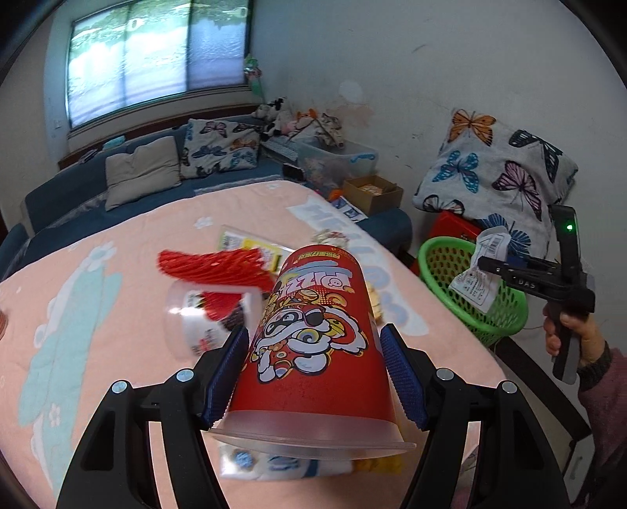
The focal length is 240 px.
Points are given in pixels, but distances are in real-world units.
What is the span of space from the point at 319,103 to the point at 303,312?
5.777 feet

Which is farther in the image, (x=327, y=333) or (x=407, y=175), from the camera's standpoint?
(x=407, y=175)

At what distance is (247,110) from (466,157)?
2018 millimetres

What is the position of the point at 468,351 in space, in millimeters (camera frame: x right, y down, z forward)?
(216, 118, 270)

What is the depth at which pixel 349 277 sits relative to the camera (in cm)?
12.7

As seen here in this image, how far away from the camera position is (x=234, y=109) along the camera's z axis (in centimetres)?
184.6

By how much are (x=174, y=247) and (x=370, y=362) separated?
16.73 inches

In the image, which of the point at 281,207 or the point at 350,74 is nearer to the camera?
the point at 281,207

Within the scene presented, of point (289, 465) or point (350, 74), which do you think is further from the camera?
point (350, 74)

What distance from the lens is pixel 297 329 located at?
0.10m

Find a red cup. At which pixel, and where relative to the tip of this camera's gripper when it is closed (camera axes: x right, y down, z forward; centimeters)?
(313, 345), offset (0.1, -0.5, -4.3)

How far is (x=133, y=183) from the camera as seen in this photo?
1259 mm

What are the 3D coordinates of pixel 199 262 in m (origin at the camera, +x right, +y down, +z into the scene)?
(-0.111, -0.004, 0.220)

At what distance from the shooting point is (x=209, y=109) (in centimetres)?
188.9

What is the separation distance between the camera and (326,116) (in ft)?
4.55

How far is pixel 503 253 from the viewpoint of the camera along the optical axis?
245 millimetres

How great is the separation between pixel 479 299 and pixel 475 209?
0.54 m

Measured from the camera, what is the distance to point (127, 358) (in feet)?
0.75
